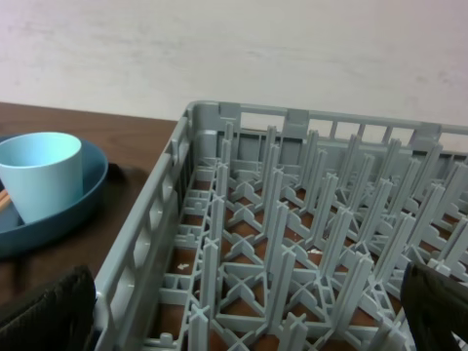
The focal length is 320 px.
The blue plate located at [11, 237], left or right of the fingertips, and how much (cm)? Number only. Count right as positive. -19.6
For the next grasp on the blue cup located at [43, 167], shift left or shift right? left
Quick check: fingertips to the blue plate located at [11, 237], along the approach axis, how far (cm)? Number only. 14.6
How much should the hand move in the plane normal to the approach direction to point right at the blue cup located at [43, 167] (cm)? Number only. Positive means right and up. (-17.4, -3.7)
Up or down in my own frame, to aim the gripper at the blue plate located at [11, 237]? down
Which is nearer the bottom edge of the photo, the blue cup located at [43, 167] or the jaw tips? the jaw tips
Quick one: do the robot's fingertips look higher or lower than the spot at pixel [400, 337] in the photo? higher
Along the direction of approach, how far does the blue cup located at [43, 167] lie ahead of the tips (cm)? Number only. 17.9
